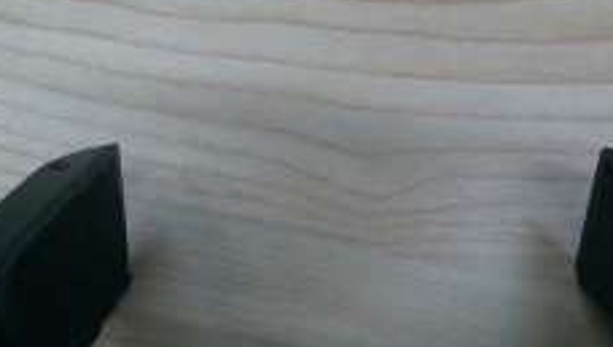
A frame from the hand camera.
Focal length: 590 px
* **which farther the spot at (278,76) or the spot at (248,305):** the spot at (278,76)
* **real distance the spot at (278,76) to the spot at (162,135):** 2.7 cm
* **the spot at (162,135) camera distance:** 11.5 cm
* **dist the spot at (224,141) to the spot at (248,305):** 3.3 cm
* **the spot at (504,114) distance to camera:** 11.8 cm
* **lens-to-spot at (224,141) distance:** 11.5 cm
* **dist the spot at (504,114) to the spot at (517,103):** 0.4 cm
